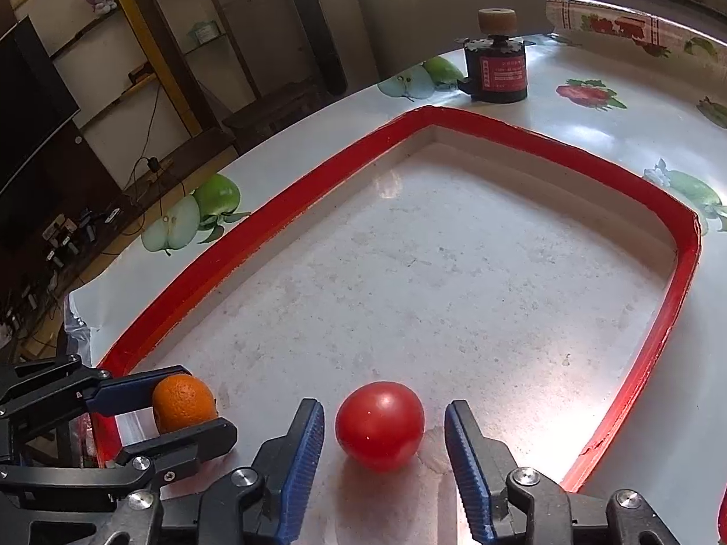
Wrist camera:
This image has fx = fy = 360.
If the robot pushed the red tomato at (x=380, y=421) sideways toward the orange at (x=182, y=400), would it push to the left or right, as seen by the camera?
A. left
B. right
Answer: A
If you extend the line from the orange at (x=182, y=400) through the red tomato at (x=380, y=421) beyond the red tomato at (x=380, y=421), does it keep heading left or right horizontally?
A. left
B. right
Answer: B
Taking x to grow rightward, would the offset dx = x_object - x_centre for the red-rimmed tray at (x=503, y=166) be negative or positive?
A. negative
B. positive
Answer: B
